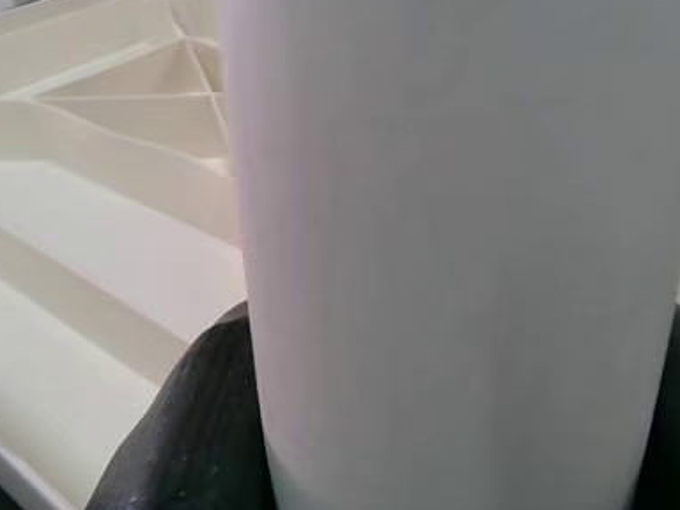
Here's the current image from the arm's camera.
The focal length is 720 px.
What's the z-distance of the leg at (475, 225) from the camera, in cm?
Roughly 5.1 cm from the viewpoint.
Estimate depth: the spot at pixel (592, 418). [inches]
Close to 2.2 in.
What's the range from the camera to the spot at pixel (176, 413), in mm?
It's about 64 mm away.
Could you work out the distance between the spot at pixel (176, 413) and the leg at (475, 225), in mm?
Looks like 32 mm.
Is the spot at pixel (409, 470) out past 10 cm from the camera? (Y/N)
N
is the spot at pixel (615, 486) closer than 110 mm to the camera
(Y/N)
Y
